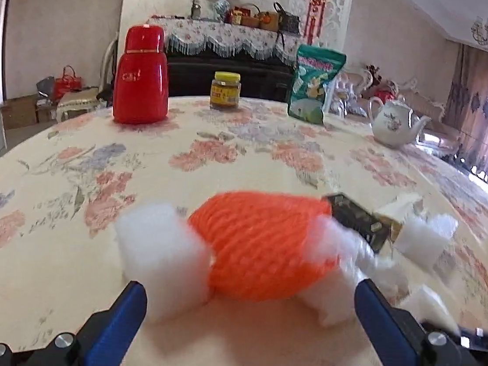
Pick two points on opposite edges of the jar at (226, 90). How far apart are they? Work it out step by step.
Real span ≈ 8.6 cm
Opposite edges: (210, 89), (240, 92)
Span in pixels = √((240 - 210)² + (92 - 89)²) = 30 px
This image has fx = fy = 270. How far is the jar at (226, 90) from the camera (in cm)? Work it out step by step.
Distance from the camera = focal length · real span / span in pixels = 270 · 8.6 / 30 = 77.4 cm
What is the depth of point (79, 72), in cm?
280.7
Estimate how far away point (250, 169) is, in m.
0.432
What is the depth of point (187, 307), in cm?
19.2
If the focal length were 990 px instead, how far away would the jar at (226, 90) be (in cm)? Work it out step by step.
Distance from the camera = focal length · real span / span in pixels = 990 · 8.6 / 30 = 283.8 cm
